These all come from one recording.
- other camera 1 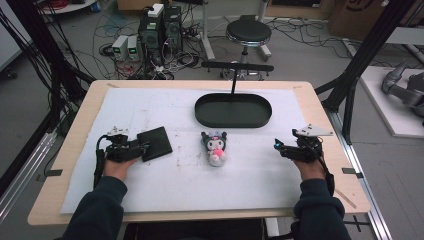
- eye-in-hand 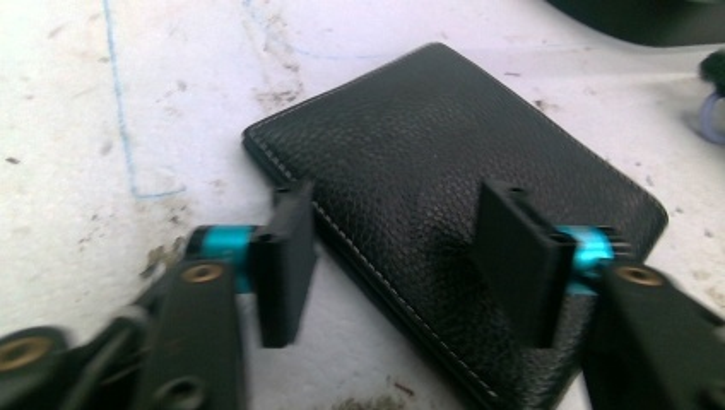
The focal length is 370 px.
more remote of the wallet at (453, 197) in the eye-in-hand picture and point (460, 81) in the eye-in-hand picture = point (460, 81) in the eye-in-hand picture
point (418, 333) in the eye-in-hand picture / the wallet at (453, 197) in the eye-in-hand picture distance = 1.6 inches
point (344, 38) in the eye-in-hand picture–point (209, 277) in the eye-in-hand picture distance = 5.4 inches
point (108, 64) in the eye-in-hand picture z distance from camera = 5.1 inches
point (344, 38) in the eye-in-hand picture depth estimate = 6.6 inches
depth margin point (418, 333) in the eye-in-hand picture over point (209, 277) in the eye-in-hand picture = 1.2 inches
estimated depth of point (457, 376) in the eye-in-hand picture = 3.4 inches
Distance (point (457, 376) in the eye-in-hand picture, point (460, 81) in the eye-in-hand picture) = 4.6 inches
